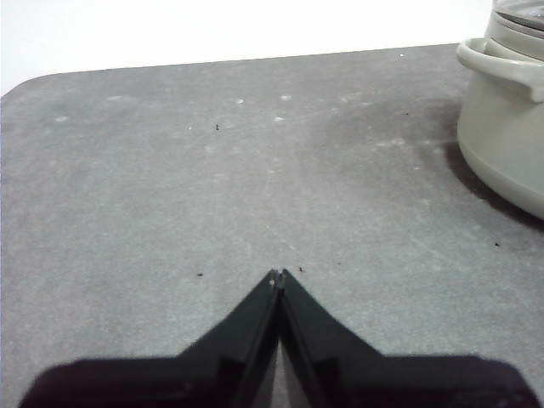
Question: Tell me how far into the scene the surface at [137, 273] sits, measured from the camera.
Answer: Roughly 27.9 centimetres.

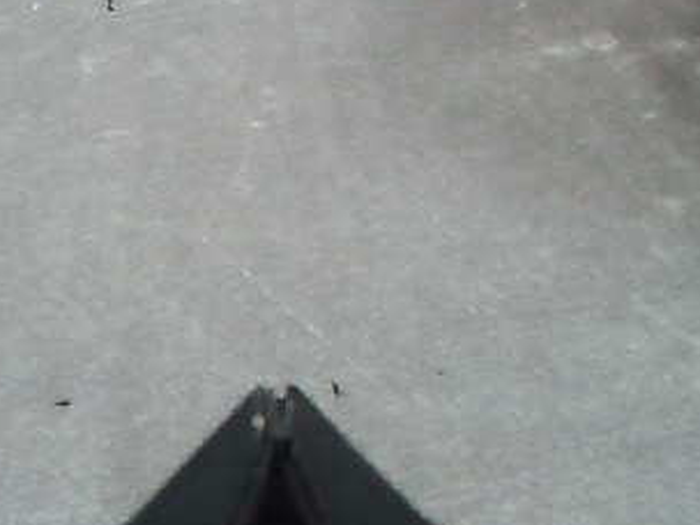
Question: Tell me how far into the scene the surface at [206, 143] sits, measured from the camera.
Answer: Roughly 37.0 centimetres.

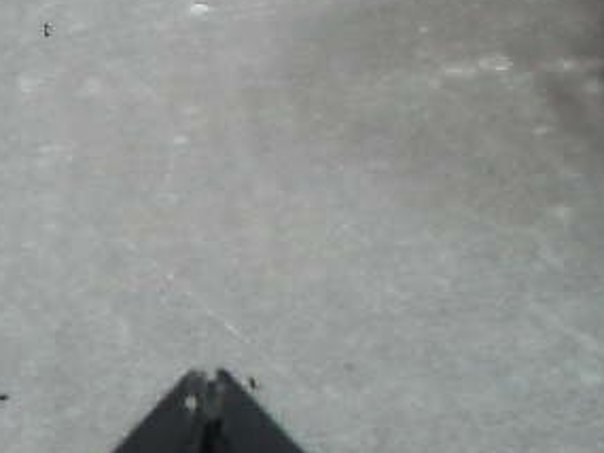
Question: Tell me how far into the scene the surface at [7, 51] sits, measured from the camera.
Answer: Roughly 44.0 centimetres.

